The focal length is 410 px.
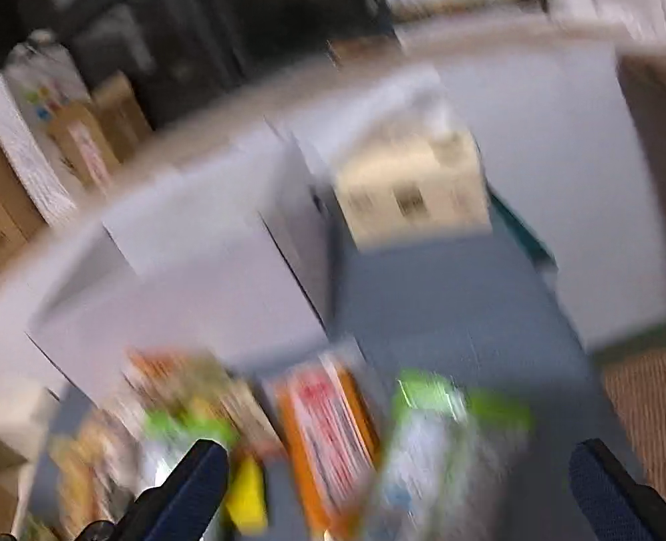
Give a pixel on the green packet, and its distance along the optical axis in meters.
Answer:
[429, 525], 0.158 meters

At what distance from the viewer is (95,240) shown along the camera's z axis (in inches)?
18.38

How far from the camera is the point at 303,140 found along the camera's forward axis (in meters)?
0.498

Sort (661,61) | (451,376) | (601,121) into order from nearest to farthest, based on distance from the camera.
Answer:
1. (451,376)
2. (661,61)
3. (601,121)

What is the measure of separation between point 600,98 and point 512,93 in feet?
0.442

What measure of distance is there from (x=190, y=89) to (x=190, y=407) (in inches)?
36.72

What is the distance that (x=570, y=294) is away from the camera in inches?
25.28

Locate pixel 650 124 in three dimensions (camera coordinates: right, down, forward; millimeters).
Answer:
(452, -239, 447)

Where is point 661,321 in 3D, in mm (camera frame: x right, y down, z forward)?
(713, 90, 683)

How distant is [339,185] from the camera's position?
372mm

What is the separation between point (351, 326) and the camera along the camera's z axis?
327 millimetres

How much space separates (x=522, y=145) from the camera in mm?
492

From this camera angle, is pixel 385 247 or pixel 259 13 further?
pixel 259 13

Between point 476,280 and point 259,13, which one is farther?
point 259,13

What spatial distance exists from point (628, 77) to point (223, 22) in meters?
0.889

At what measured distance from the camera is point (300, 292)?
0.981 ft

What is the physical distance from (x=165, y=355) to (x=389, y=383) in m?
0.182

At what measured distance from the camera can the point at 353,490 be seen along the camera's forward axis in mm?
201
